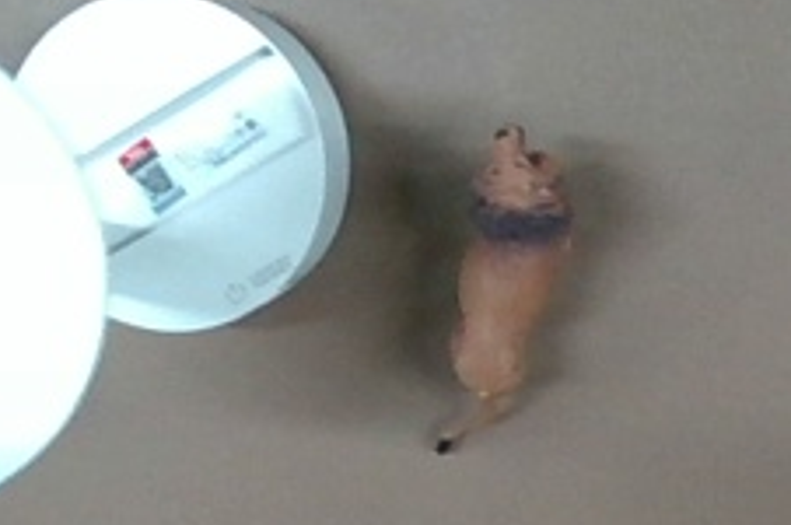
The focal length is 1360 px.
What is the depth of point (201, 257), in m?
0.481
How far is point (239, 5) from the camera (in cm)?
47.6
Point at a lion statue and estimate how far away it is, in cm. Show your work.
Pixel: (502, 274)
Opposite edges: (461, 279), (551, 294)
Size in pixels = √((551 - 461)² + (294 - 279)²) = 91 px
True size ≈ 3.1 cm
Depth = focal length × true size / size in pixels = 1360 × 3.1 / 91 = 46.3 cm
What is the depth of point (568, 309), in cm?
50.5
